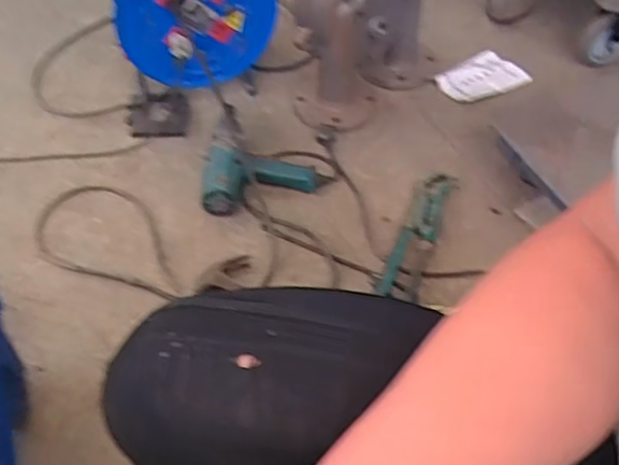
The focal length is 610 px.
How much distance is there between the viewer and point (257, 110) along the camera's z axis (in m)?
1.299

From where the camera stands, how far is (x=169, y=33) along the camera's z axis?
1.129 m

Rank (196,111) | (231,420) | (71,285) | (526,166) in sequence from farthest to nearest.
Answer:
1. (196,111)
2. (526,166)
3. (71,285)
4. (231,420)

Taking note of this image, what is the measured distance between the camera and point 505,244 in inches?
41.45

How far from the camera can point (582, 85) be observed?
4.120 ft

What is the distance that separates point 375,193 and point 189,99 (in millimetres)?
437

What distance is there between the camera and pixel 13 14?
63.38 inches

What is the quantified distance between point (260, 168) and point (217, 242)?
17.1cm

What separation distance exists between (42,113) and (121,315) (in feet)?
1.910

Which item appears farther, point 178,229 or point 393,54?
point 393,54

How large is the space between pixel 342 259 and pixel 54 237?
0.495 m

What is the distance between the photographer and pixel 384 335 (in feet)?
1.330

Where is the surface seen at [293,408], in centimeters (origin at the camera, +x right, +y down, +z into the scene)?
(-1.0, 11.1, 38.7)

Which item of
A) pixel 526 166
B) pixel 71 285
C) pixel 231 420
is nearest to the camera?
pixel 231 420

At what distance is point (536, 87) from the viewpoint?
1.310m

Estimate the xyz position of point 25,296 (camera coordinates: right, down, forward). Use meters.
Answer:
(-0.457, 0.103, 0.960)

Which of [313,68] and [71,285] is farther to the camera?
[313,68]

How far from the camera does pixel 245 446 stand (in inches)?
15.18

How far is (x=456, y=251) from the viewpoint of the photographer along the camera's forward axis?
102.5 centimetres

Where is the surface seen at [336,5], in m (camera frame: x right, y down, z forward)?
(0.048, -0.404, 1.099)

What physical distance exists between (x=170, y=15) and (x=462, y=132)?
0.604 m

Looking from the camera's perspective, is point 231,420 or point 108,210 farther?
point 108,210

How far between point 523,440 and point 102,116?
1.114 m
